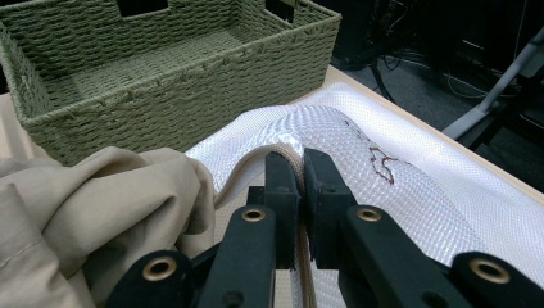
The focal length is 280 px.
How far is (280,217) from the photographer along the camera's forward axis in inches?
3.14

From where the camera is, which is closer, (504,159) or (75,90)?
(75,90)

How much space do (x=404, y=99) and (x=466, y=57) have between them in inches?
27.79

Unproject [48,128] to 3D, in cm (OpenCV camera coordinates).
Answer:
(-18.7, -2.1, 23.2)

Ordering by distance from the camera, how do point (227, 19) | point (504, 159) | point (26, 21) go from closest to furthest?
point (26, 21)
point (227, 19)
point (504, 159)

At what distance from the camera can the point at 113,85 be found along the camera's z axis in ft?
1.441

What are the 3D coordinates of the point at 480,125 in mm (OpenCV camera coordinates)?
(1072, -146, 1418)

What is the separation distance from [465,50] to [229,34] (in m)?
1.945

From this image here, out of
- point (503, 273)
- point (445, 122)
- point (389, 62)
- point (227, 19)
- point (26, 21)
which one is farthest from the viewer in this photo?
point (389, 62)

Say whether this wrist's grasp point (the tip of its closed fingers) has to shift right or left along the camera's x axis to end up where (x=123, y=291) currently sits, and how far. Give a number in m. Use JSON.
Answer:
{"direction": "left", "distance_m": 0.036}

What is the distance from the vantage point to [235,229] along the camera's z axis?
0.066 m

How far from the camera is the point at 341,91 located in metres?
0.438

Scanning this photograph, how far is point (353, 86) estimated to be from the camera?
0.468 metres

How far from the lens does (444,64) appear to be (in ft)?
5.389

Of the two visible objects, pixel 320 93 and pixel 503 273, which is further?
pixel 320 93

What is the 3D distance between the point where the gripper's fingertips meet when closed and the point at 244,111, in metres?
0.280

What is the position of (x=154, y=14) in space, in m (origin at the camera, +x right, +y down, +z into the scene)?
(-0.200, -0.238, 0.474)

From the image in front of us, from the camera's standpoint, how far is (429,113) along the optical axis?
146.2cm

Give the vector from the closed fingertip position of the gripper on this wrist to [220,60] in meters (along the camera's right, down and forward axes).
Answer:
(-0.065, -0.107, 0.189)

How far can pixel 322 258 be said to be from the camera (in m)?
0.079

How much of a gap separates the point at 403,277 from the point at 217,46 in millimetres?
544

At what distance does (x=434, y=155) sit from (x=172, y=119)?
0.335 meters

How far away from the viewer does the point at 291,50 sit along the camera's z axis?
36.7cm

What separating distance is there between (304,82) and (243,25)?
0.229m

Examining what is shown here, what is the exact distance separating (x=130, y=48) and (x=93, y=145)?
0.951 ft

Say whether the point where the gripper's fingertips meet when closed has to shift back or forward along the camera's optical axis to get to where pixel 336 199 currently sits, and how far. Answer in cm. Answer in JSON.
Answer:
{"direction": "back", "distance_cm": 3.7}
